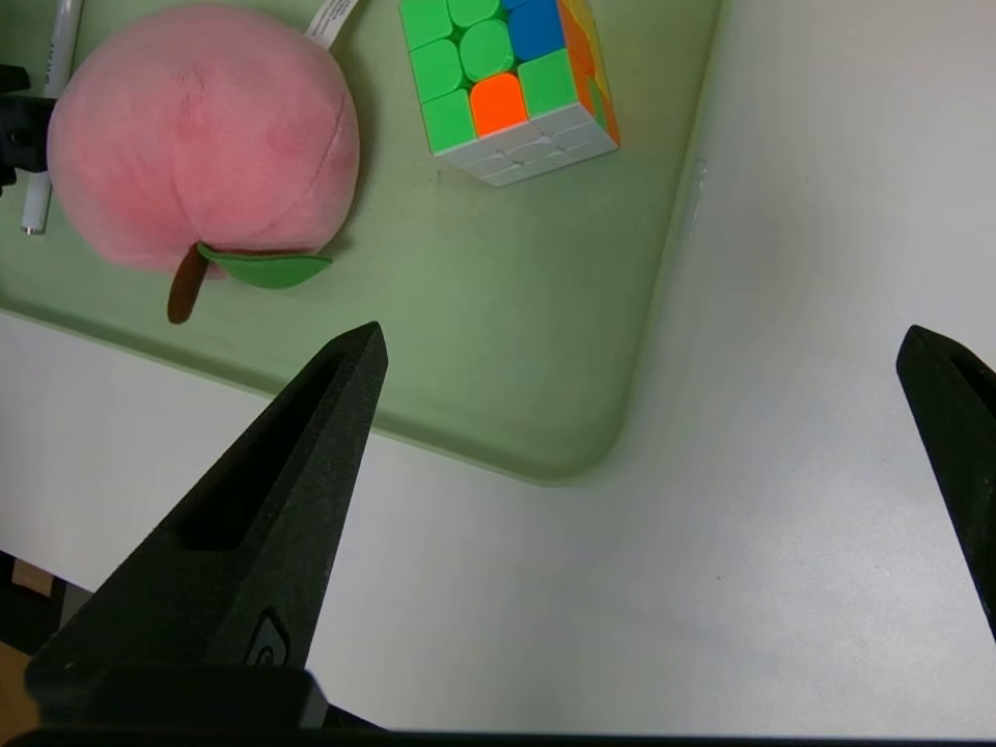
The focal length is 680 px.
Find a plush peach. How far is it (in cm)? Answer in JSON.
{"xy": [204, 128], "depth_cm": 22.8}
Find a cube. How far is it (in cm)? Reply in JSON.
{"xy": [504, 53], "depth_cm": 21.8}
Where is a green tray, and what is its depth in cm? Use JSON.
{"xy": [504, 276], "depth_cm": 28.4}
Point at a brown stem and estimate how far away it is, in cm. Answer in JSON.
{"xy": [190, 273], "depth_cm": 26.5}
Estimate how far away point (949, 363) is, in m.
0.10
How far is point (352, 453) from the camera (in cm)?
10.8
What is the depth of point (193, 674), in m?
0.06
